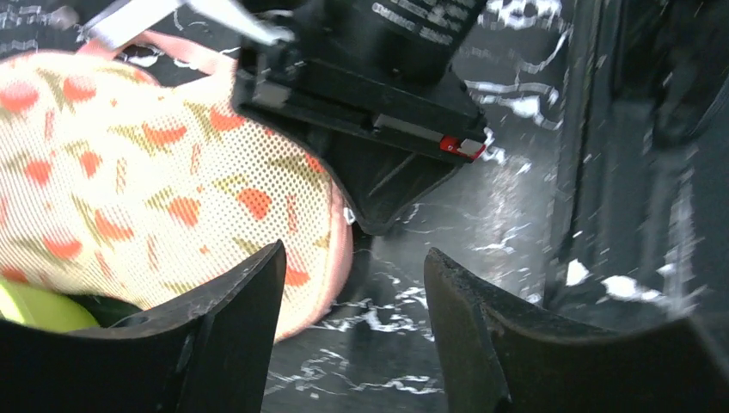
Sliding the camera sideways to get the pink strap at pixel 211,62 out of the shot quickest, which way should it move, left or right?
right
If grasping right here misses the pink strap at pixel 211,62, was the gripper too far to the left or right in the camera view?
right
